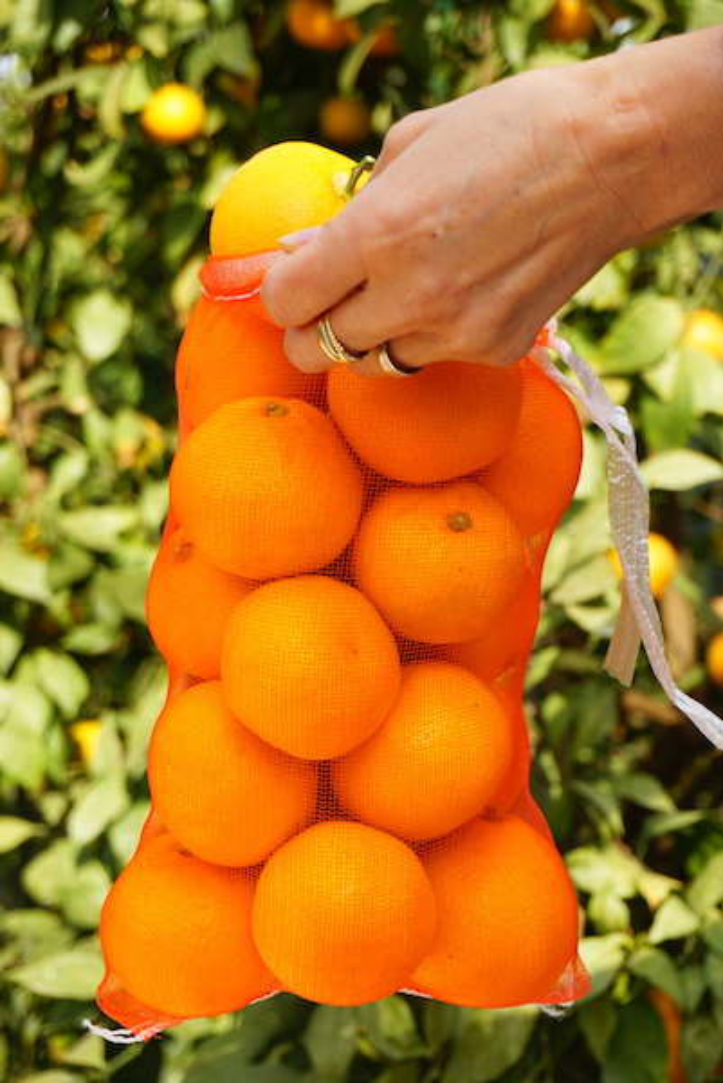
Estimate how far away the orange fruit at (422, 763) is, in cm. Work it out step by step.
Opposite edges: (480, 680), (371, 827)
Physical span ≈ 10.1 cm
Span in the image = √((480 − 371)² + (827 − 680)²) = 183 px
Focal length ≈ 1130 px
Distance from the camera = focal length × physical span / span in the image = 1130 × 10.1 / 183 = 62.4 cm
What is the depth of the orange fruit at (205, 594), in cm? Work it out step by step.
Opposite edges: (178, 529), (212, 679)
Physical span ≈ 9.1 cm
Span in the image = √((212 − 178)² + (679 − 529)²) = 154 px
Distance from the camera = focal length × physical span / span in the image = 1130 × 9.1 / 154 = 66.8 cm
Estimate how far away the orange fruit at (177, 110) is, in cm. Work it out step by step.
Opposite edges: (140, 114), (206, 114)
Physical span ≈ 7.4 cm
Span in the image = 206 − 140 = 66 px
Distance from the camera = focal length × physical span / span in the image = 1130 × 7.4 / 66 = 126.7 cm
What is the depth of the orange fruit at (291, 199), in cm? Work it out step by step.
Opposite edges: (209, 234), (355, 162)
Physical span ≈ 9.4 cm
Span in the image = √((355 − 209)² + (234 − 162)²) = 163 px
Distance from the camera = focal length × physical span / span in the image = 1130 × 9.4 / 163 = 65.2 cm
